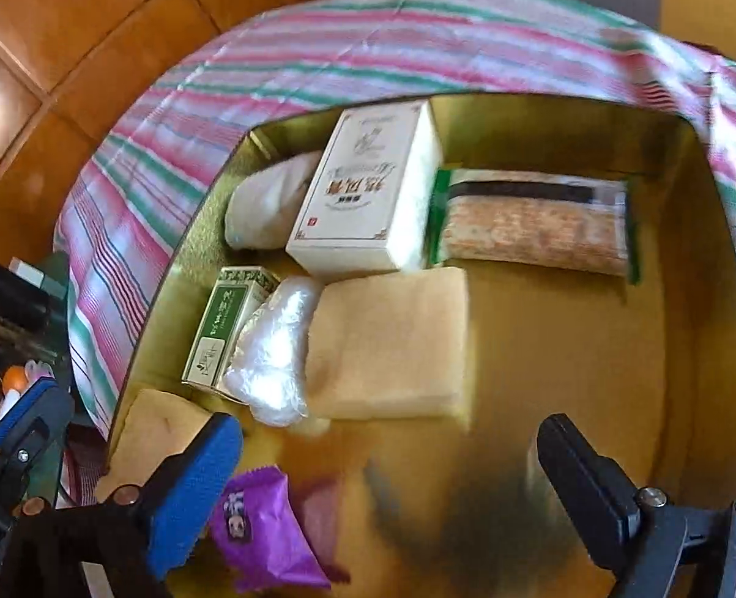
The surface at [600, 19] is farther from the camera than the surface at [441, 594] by 105 mm.
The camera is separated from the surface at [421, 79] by 270 mm.
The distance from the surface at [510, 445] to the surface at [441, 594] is 76 mm.
